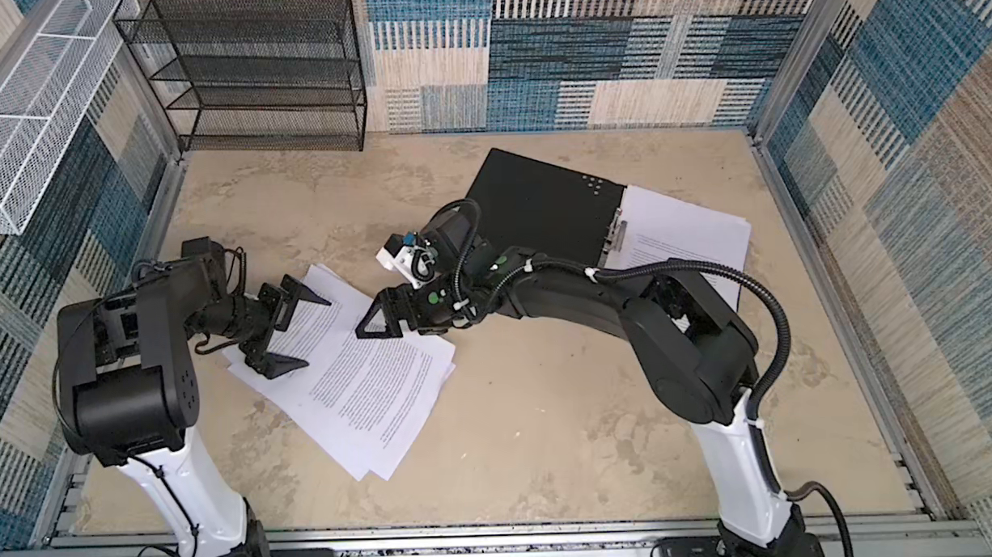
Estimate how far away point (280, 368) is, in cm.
87.3
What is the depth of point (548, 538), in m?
0.807
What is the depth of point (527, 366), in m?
0.929
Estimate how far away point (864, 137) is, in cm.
97.4
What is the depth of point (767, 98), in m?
1.209
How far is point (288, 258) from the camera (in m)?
1.060
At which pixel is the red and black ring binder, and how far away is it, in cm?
(558, 213), 111.4 cm
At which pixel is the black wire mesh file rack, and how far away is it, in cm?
(243, 59), 112.9 cm
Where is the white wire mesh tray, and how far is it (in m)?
(88, 26), 0.916 m
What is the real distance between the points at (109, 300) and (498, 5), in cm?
76.7
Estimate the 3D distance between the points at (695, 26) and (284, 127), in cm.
80.3
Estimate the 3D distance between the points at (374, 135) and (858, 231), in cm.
87.8
